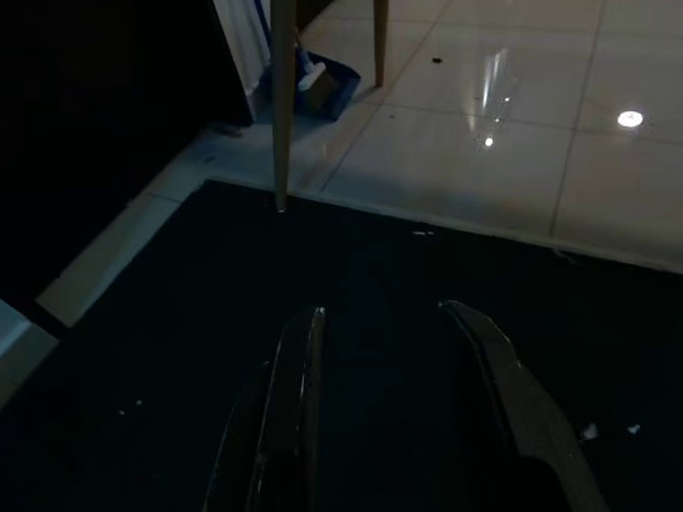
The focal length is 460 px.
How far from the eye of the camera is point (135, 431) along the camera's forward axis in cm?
85.6

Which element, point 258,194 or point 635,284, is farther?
point 258,194

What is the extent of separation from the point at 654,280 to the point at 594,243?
12.8 cm

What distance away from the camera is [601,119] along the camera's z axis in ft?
3.913

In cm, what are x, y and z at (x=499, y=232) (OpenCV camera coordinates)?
(34.4, -5.1, 100.1)

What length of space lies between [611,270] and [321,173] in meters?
0.711

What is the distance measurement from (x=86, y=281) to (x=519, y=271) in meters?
0.978

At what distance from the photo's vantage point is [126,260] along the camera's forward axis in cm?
112.7

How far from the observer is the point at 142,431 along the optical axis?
854 millimetres

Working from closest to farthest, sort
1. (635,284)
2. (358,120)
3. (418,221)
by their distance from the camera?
(635,284), (418,221), (358,120)

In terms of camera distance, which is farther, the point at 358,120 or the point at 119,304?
the point at 358,120

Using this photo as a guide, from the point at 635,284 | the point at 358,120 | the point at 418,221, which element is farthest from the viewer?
the point at 358,120

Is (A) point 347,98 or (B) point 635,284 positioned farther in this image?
(A) point 347,98

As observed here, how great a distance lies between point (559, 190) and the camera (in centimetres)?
105.6

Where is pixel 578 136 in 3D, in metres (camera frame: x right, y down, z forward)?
(0.604, -0.303, 1.164)

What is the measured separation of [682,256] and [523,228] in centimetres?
29.7

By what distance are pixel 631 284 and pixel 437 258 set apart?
37.1 cm

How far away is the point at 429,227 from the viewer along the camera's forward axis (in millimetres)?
1041

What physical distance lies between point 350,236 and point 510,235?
0.350 meters

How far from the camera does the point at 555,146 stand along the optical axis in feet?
3.792

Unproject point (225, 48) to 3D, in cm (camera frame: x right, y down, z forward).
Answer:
(-31.0, -55.5, 124.4)

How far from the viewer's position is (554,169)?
1.102m

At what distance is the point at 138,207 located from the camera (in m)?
1.247
